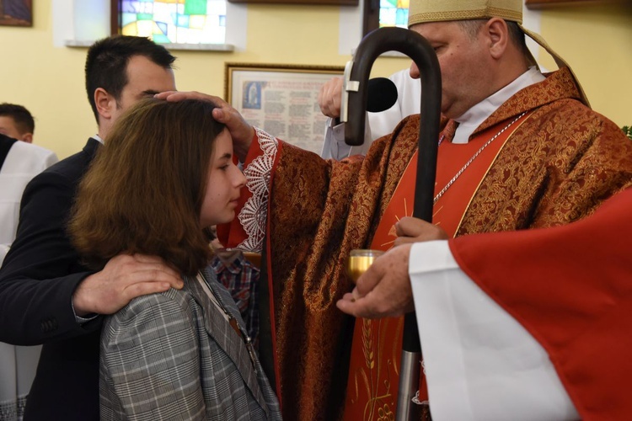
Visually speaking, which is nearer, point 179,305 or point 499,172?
point 179,305

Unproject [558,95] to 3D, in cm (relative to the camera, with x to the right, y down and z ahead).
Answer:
(69, -33, 194)

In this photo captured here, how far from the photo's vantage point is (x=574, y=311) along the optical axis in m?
1.35

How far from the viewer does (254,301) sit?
3289 mm

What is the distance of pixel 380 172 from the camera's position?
220 cm

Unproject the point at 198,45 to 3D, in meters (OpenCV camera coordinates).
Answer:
(-0.93, -1.30, 5.42)

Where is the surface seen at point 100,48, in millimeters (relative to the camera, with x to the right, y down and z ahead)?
(-793, -597, 2521)

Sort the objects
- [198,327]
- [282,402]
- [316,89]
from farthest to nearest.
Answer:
1. [316,89]
2. [282,402]
3. [198,327]

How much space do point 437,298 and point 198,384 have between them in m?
0.59

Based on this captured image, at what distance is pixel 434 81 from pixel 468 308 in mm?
465

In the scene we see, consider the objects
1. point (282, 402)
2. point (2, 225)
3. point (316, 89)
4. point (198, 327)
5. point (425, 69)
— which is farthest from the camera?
point (316, 89)

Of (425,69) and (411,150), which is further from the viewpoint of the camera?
(411,150)

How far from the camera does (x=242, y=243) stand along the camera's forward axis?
2143 mm

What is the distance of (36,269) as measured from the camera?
1.74 meters

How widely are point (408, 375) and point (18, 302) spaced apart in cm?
94

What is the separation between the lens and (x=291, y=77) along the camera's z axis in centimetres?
534

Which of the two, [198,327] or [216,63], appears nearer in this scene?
[198,327]

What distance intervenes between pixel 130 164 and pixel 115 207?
0.12 m

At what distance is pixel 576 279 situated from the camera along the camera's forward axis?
135 centimetres

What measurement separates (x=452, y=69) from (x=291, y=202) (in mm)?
626

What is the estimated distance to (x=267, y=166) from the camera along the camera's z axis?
6.92ft

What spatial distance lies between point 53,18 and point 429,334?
5174 millimetres

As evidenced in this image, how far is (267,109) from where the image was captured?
5367 mm
